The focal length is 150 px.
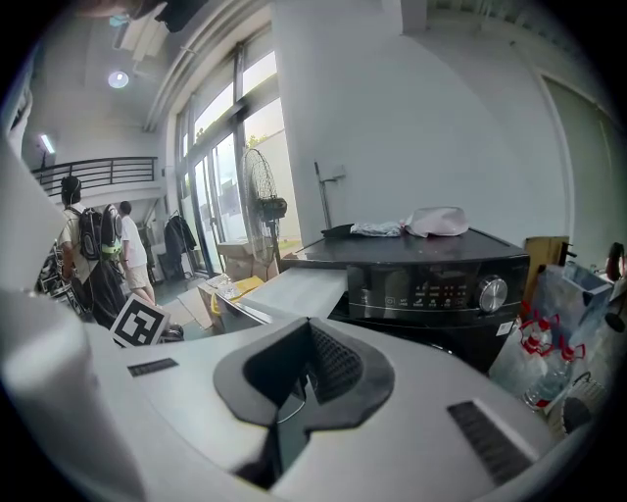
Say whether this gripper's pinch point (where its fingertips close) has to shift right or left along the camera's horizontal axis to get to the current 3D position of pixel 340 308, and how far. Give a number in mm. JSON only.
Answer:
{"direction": "right", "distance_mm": 74}

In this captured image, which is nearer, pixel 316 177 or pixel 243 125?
pixel 316 177

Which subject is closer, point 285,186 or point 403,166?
point 403,166

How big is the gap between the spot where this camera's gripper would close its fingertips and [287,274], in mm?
274

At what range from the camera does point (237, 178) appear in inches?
70.85

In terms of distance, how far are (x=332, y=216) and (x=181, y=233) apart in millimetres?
3000

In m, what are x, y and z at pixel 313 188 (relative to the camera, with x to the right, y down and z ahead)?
(0.019, -0.429, 1.051)

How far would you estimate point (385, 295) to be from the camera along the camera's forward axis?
26.3 cm

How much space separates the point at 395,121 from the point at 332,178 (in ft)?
1.889

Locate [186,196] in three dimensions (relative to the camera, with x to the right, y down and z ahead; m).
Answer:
(-2.851, -1.146, 2.695)

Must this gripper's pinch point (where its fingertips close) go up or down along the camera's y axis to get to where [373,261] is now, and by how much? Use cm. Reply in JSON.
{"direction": "up", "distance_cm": 2.5}

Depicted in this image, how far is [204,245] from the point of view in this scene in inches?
104.51

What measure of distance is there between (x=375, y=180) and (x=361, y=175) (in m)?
0.096

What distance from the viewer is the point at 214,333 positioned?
1176 millimetres

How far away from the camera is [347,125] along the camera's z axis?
83.3 cm

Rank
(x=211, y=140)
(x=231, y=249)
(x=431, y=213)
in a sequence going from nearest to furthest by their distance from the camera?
(x=431, y=213), (x=231, y=249), (x=211, y=140)

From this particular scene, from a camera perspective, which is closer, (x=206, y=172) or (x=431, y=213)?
(x=431, y=213)

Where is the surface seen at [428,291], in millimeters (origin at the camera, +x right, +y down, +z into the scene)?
(211, 81, 220)

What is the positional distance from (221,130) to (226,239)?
1758mm

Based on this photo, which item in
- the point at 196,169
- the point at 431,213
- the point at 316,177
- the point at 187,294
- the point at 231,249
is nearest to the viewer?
the point at 431,213

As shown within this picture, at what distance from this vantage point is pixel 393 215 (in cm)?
86.5

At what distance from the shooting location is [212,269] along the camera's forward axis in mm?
2779

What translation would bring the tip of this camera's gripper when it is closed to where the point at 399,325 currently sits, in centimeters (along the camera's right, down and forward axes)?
(18.8, 10.8, 15.1)

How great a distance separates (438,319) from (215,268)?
133.64 inches

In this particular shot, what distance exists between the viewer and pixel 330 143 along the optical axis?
0.918m

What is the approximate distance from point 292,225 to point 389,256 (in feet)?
4.478

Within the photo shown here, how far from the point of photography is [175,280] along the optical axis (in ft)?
8.756
